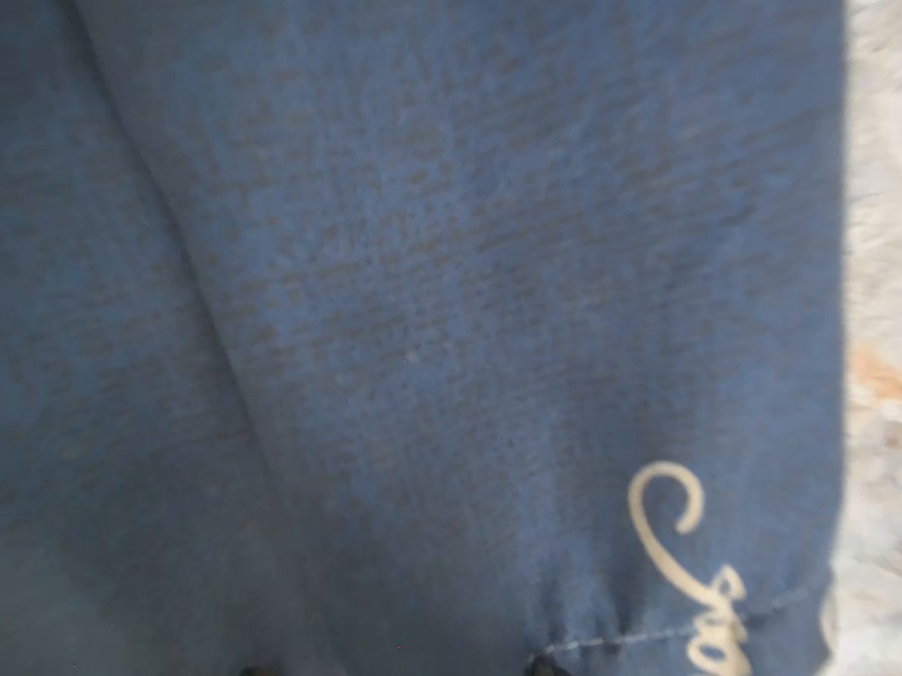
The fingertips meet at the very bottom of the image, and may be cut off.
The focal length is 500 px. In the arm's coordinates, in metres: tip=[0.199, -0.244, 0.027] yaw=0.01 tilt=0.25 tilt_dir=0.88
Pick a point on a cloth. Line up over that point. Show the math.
Cloth: pixel (445, 244)
Spot straight below the gripper: (407, 619)
Offset right in the image ≈ 0.004 m
Offset up in the image ≈ 0.073 m
Image right, in the arm's axes = (cos(yaw), sin(yaw)) = (cos(0.01), sin(0.01)) = (1.000, 0.010)
Image up, in the arm's axes = (-sin(yaw), cos(yaw)) = (-0.010, 1.000)
Move = offset right * image right + offset up * image up = 0.004 * (1.000, 0.010) + 0.073 * (-0.010, 1.000) = (0.003, 0.073) m
Goal = tip + move = (0.199, -0.244) + (0.003, 0.073) = (0.202, -0.171) m
Distance to move = sqrt(0.003^2 + 0.073^2) = 0.073 m
Lined up before moving (within 0.02 m)? 0.073 >= 0.02, so no
